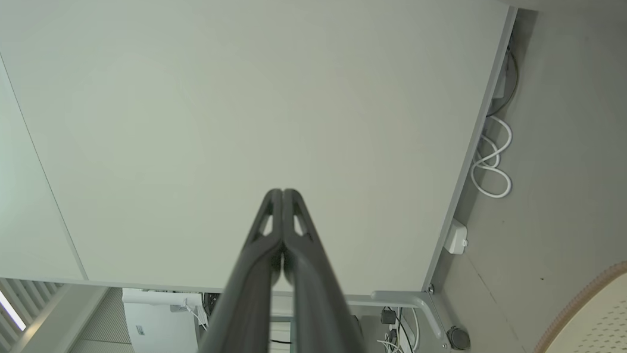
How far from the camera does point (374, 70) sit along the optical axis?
675 mm

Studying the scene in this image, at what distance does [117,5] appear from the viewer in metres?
0.57

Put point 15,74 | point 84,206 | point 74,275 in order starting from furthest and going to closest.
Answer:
point 74,275 > point 84,206 > point 15,74

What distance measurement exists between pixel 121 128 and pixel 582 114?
3.235ft

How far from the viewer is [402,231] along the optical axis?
89.6 cm

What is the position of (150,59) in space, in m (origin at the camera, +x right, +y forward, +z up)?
(-0.368, 0.627, 0.264)

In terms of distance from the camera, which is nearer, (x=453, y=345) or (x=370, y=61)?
(x=370, y=61)

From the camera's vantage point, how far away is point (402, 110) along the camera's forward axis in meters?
0.72

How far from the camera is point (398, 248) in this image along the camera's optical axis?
3.043 ft

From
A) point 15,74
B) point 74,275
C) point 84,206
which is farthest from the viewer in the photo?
point 74,275

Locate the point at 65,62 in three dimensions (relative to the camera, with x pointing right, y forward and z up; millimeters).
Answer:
(-570, 610, 265)

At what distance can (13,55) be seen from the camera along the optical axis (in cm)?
58.9

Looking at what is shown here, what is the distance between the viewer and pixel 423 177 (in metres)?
0.81

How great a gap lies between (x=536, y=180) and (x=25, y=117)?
4.024 ft

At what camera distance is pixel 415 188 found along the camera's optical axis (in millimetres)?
826

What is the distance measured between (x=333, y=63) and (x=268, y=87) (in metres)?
0.15

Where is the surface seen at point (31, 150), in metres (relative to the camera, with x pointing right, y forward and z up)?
(-0.763, 0.700, 0.072)

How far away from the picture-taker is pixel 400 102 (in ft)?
2.34

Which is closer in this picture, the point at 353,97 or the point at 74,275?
the point at 353,97

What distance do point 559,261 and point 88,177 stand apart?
3.722 feet

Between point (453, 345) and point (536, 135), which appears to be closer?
point (536, 135)

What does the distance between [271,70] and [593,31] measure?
1.976ft

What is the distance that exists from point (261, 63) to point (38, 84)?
54.4 centimetres
